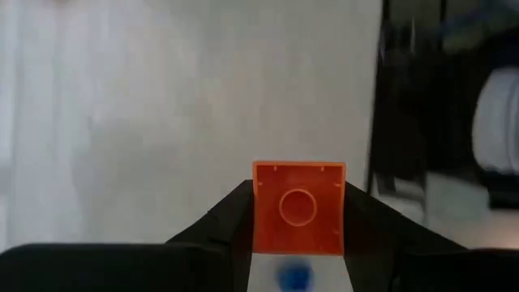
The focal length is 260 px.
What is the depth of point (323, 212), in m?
0.089
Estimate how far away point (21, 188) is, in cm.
20.0
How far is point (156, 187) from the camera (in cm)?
24.8
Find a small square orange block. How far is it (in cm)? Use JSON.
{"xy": [299, 206], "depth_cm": 8.8}
